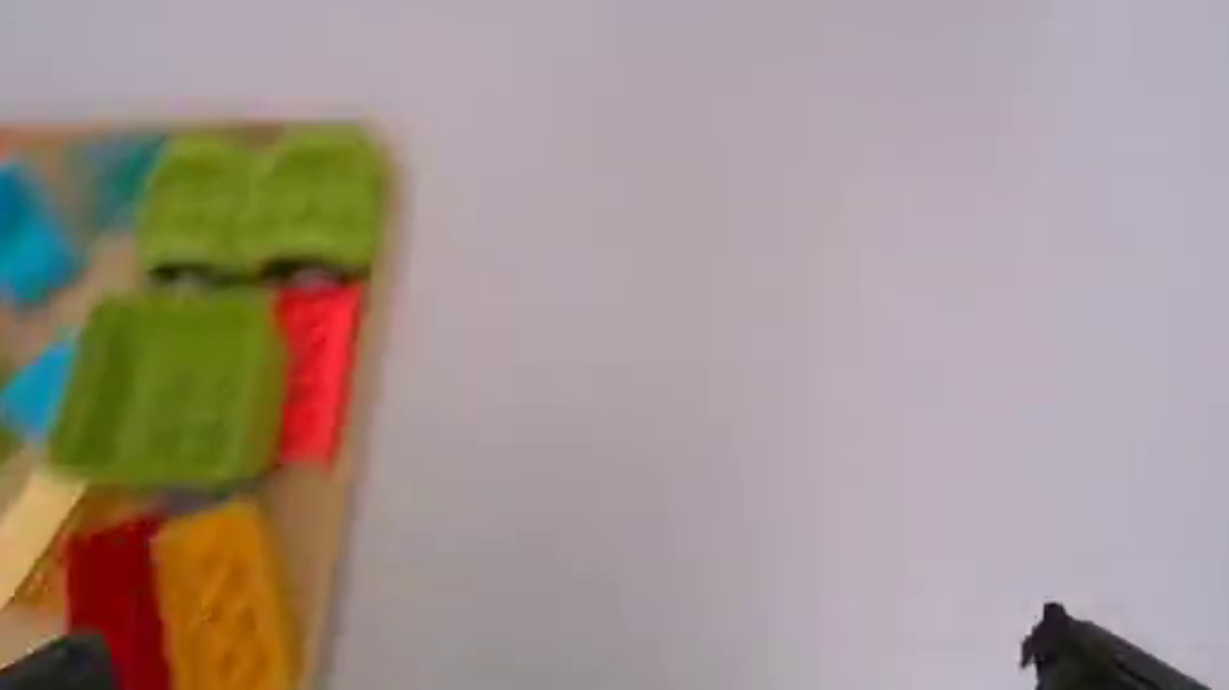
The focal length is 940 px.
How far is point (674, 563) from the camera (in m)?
0.30
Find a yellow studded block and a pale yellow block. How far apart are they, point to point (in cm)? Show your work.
Yellow studded block: at (212, 556), depth ≈ 30.2 cm
Pale yellow block: at (32, 525), depth ≈ 30.3 cm
Gap across the image ≈ 6.1 cm
Depth gap = 30.3 - 30.2 = 0.1 cm
Total distance = √(gap across the image² + depth gap²) = √(6.1² + 0.1²) = 6.1 cm
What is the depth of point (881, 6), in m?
0.38
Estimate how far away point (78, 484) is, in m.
0.30
